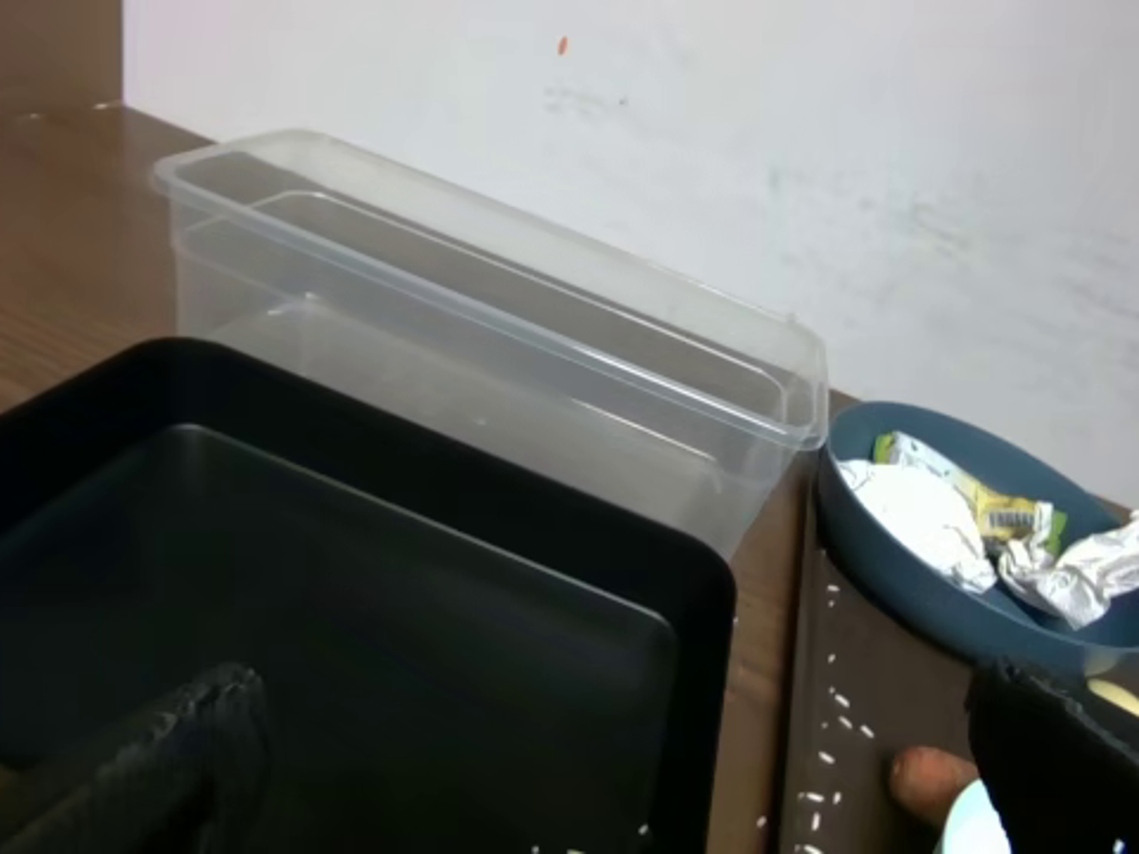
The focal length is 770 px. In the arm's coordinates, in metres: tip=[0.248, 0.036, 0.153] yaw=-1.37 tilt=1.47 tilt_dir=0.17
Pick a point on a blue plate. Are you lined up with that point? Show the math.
Blue plate: pixel (985, 627)
Going straight down, the gripper lands: below the image
Offset right in the image ≈ 0.232 m
Offset up in the image ≈ 0.198 m
Image right, in the arm's axes = (cos(yaw), sin(yaw)) = (cos(-1.37), sin(-1.37)) = (0.199, -0.980)
Image up, in the arm's axes = (-sin(yaw), cos(yaw)) = (0.980, 0.199)
Move = offset right × image right + offset up × image up = 0.232 × (0.199, -0.980) + 0.198 × (0.980, 0.199) = (0.240, -0.188) m
Goal = tip + move = (0.248, 0.036) + (0.240, -0.188) = (0.488, -0.152) m
Length of the move = √(0.240² + (-0.188)²) = 0.305 m
Lined up (within 0.02 m)? 0.305 ≥ 0.02, so no
